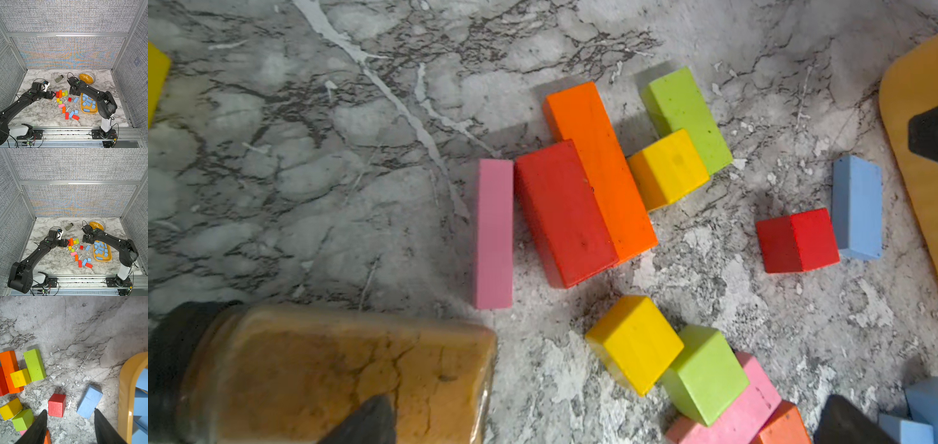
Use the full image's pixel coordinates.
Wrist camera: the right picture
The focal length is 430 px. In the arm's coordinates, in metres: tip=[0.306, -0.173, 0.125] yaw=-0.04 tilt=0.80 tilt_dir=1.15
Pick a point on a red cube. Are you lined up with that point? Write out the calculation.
Red cube: at (795, 241)
Spot straight below the gripper: (510, 351)
Offset right in the image ~ 0.144 m
Offset up in the image ~ 0.050 m
Image right, in the arm's axes = (cos(yaw), sin(yaw)) = (cos(-0.04), sin(-0.04)) = (0.999, -0.040)
Image up, in the arm's axes = (-sin(yaw), cos(yaw)) = (0.040, 0.999)
Move = offset right * image right + offset up * image up = 0.144 * (0.999, -0.040) + 0.050 * (0.040, 0.999) = (0.146, 0.044) m
Target = tip + move = (0.306, -0.173) + (0.146, 0.044) = (0.452, -0.129) m
Distance to move = sqrt(0.146**2 + 0.044**2) = 0.152 m
Lined up (within 0.02 m)? 0.152 >= 0.02, so no
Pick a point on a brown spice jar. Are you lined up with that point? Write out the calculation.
Brown spice jar: at (316, 379)
Spot straight below the gripper: (510, 351)
Offset right in the image ~ -0.070 m
Offset up in the image ~ -0.001 m
Image right, in the arm's axes = (cos(yaw), sin(yaw)) = (cos(-0.04), sin(-0.04)) = (0.999, -0.040)
Image up, in the arm's axes = (-sin(yaw), cos(yaw)) = (0.040, 0.999)
Move = offset right * image right + offset up * image up = -0.070 * (0.999, -0.040) + (-0.001) * (0.040, 0.999) = (-0.070, 0.002) m
Target = tip + move = (0.306, -0.173) + (-0.070, 0.002) = (0.236, -0.171) m
Distance to move = sqrt((-0.070)**2 + 0.002**2) = 0.070 m
Lined up (within 0.02 m)? 0.070 >= 0.02, so no
